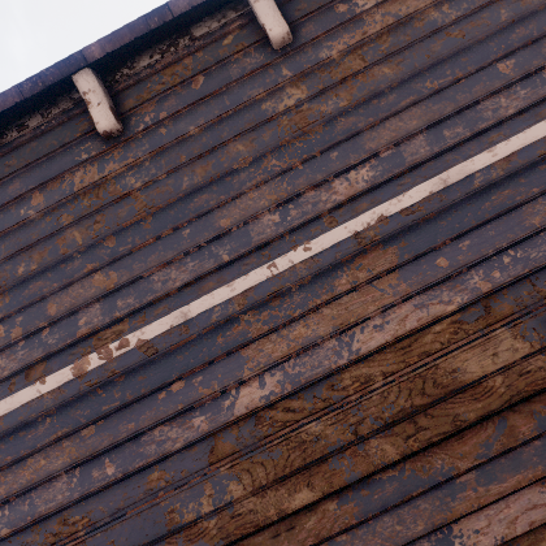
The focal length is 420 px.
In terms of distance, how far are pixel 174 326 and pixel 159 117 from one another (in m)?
1.63

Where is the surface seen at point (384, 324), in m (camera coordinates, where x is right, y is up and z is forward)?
(0.73, -0.34, 2.64)

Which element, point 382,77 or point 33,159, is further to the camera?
point 33,159

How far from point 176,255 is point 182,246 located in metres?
0.08

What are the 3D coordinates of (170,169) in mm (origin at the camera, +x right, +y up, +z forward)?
(-743, 771, 3235)

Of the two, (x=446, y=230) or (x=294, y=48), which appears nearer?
(x=446, y=230)

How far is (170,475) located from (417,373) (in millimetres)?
1739

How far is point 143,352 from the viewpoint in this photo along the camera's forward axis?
118 inches

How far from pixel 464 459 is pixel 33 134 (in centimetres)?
397

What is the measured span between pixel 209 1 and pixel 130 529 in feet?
12.3

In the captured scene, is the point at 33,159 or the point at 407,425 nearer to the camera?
the point at 407,425

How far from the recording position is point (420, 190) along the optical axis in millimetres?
2750

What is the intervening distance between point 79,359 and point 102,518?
1058 millimetres

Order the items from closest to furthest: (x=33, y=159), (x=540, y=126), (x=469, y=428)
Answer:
(x=469, y=428)
(x=540, y=126)
(x=33, y=159)

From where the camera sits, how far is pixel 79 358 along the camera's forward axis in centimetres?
309

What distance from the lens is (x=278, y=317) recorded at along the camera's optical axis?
281 cm

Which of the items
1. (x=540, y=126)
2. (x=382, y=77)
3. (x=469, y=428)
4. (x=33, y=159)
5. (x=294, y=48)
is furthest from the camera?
(x=33, y=159)

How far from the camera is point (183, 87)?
3378 mm

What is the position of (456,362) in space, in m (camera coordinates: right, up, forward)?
(1.16, -0.56, 2.48)

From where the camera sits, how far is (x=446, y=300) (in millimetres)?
2573

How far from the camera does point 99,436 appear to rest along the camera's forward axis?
2951 mm

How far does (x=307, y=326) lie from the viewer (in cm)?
276

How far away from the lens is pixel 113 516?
2.82m
